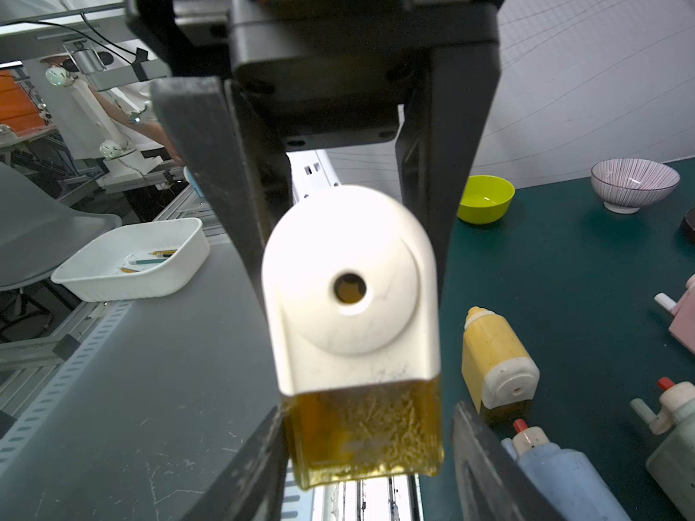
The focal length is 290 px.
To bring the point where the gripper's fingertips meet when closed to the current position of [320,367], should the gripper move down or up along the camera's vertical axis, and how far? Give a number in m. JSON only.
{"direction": "up", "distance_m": 0.022}

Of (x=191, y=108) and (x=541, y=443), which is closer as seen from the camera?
(x=191, y=108)

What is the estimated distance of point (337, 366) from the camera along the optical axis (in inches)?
3.12

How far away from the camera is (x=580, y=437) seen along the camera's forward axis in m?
0.266

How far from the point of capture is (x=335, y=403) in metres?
0.082

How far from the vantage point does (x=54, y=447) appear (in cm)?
37.2

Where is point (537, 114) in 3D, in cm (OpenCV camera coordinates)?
(36.0, -25.7, 52.4)

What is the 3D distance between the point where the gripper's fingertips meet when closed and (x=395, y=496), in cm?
22.9

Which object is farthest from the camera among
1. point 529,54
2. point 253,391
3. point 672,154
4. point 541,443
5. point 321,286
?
point 672,154

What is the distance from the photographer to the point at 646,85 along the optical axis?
485 mm

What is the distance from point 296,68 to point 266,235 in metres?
0.045

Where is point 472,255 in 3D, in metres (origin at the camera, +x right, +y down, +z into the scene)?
(0.212, -0.008, 0.479)

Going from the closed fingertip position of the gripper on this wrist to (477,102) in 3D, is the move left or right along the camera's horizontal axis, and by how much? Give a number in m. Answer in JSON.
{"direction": "right", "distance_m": 0.028}

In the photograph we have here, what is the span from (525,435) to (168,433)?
0.370 m

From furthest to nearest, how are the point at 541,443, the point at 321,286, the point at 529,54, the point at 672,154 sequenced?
1. the point at 672,154
2. the point at 529,54
3. the point at 541,443
4. the point at 321,286

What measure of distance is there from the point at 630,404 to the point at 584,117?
19.28 inches

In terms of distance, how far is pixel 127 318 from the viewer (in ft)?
1.739

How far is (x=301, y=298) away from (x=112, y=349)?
1.799ft

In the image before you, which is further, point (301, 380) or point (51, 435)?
point (51, 435)

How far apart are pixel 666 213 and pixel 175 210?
1.092 m

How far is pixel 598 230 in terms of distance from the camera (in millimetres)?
466

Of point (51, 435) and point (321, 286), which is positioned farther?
point (51, 435)

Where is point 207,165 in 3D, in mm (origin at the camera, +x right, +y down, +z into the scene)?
(-38, -25, 84)

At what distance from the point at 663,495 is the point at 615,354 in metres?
0.129

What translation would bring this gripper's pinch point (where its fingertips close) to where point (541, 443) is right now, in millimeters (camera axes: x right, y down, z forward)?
(136, 77, 112)

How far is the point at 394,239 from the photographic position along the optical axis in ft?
0.230

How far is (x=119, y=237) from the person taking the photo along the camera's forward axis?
68.4 cm
